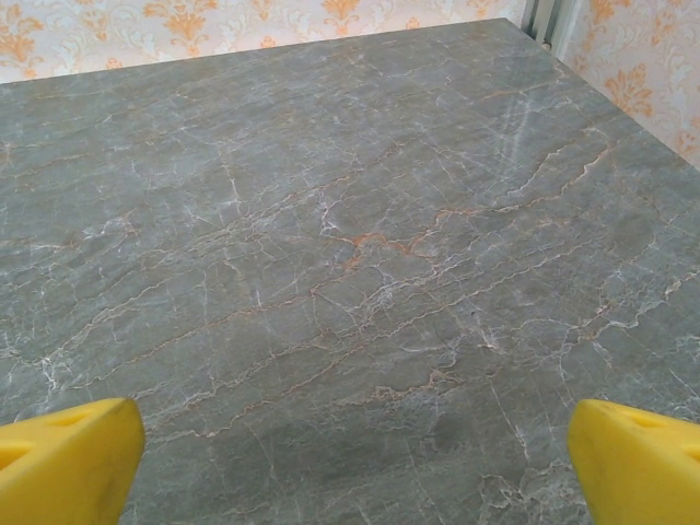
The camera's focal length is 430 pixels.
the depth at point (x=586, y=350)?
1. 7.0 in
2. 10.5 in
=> 1
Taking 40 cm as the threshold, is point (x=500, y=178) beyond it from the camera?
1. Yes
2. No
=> 2
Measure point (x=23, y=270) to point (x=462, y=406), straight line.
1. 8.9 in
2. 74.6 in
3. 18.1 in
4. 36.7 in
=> 1
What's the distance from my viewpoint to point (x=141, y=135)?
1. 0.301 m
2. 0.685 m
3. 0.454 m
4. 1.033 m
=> 1
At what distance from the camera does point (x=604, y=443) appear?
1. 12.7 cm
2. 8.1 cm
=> 2
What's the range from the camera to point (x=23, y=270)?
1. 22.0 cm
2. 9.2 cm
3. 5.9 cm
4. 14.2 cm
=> 1
